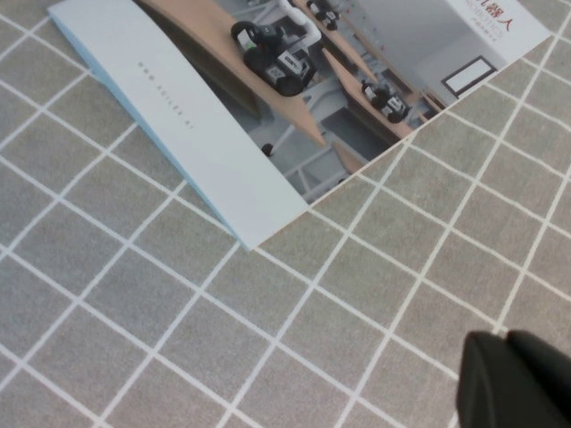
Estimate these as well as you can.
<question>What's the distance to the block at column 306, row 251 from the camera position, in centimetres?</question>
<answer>no block in this image</answer>
